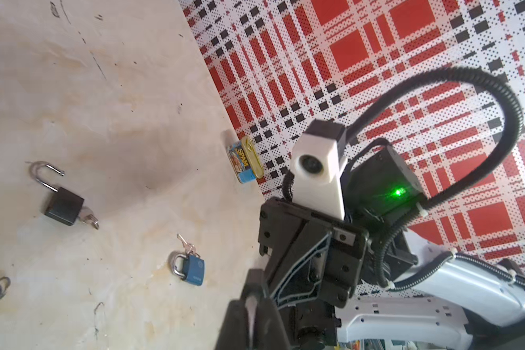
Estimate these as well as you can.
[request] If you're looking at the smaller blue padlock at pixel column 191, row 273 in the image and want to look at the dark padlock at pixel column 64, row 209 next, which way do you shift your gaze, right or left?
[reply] left
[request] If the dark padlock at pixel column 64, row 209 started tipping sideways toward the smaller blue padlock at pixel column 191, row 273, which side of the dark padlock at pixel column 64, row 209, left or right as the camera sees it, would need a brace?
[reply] right
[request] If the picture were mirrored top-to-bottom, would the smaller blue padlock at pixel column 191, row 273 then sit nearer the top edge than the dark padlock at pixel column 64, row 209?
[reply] yes
